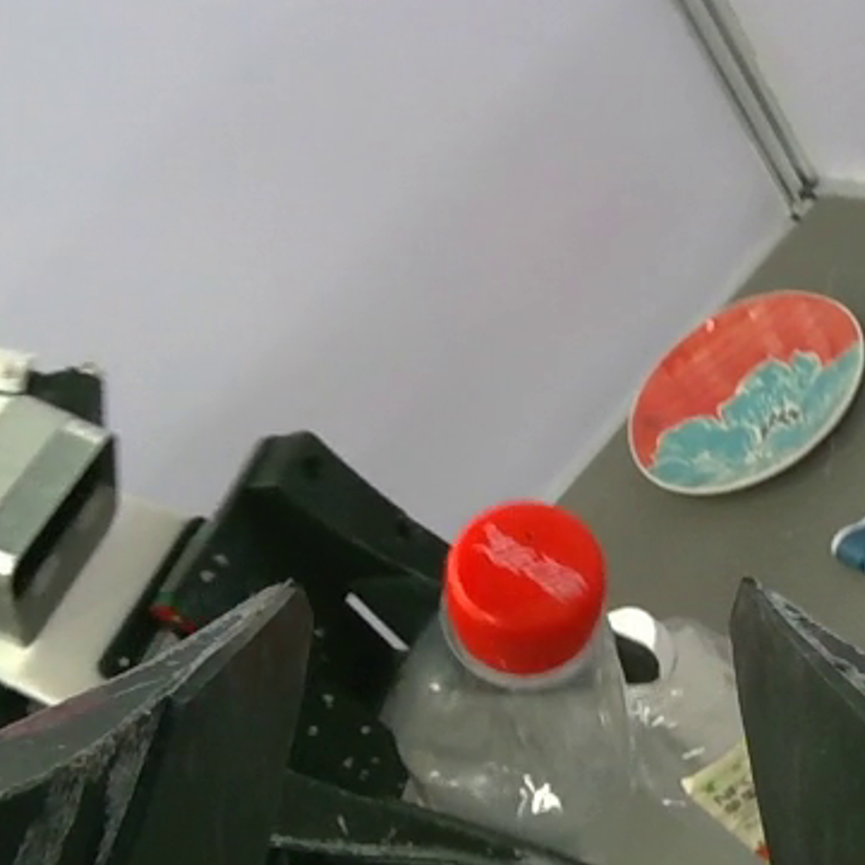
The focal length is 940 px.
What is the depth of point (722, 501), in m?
0.774
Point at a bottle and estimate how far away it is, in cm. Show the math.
Location: (504, 708)
Endpoints: (422, 633), (624, 701)
Span in pixels = sqrt((624 - 422)**2 + (701 - 633)**2) = 213 px
Real span ~ 4.9 cm
Distance = focal length * real span / span in pixels = 940 * 4.9 / 213 = 21.6 cm
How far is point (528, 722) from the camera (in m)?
0.198
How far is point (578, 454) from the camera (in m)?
0.973
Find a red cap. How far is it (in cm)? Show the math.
Location: (525, 585)
Endpoints: (525, 501), (525, 674)
Span in pixels = 674 - 501 = 173 px
Real span ~ 3.2 cm
Distance = focal length * real span / span in pixels = 940 * 3.2 / 173 = 17.4 cm
